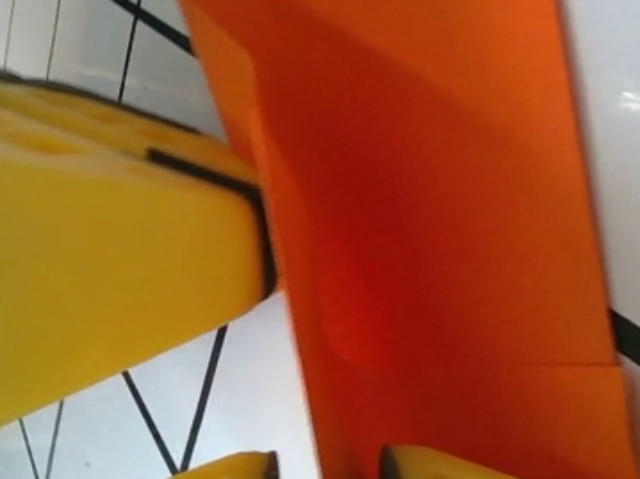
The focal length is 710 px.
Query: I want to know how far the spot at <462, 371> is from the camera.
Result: ~9.9 centimeters
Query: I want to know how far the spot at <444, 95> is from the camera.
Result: ~10.4 centimeters
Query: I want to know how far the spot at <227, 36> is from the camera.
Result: ~15.3 centimeters
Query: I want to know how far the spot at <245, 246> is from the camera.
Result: ~9.0 centimeters
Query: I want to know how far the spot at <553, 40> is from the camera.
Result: ~9.0 centimeters
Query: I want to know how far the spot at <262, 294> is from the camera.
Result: ~9.4 centimeters
